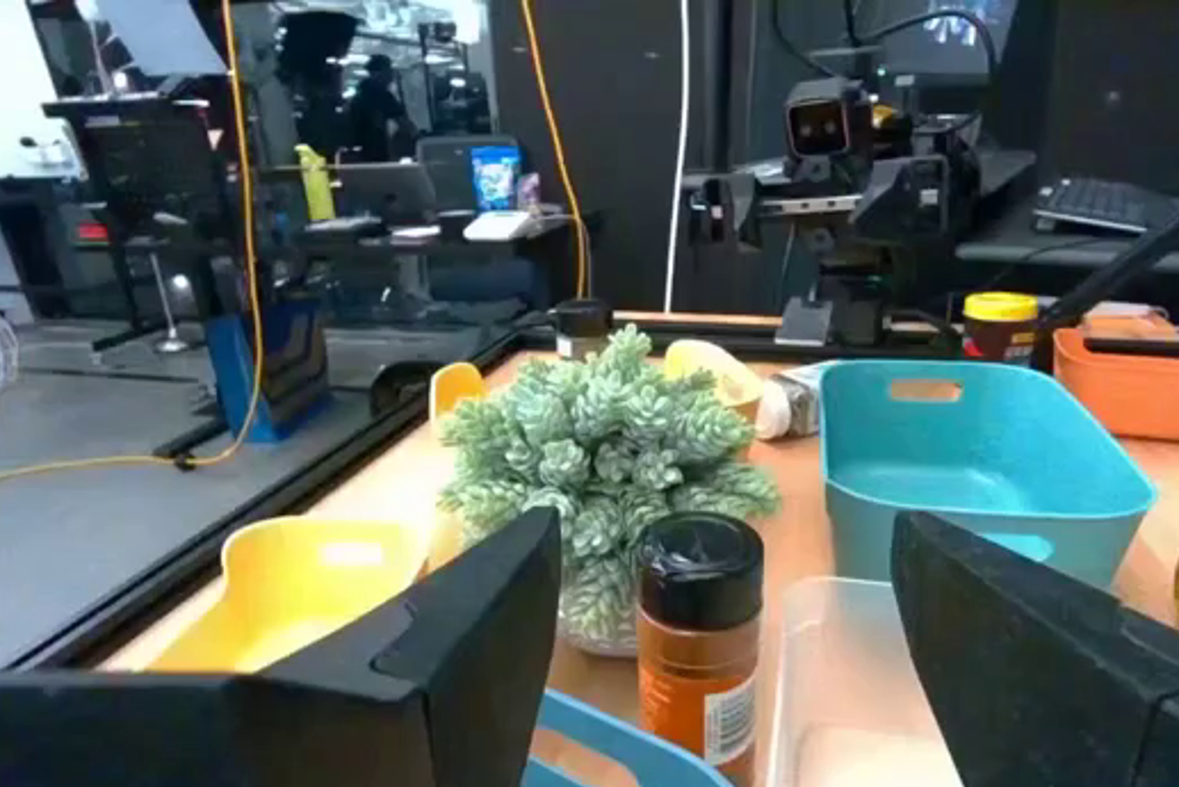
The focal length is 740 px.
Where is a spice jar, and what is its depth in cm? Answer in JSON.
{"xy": [698, 555], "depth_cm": 24.5}
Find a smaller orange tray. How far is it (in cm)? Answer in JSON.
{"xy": [1155, 398], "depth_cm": 55.2}
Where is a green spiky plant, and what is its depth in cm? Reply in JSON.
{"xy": [607, 441], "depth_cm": 30.8}
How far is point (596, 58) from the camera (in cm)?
250.2
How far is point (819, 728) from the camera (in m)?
0.31
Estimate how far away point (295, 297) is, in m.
2.96
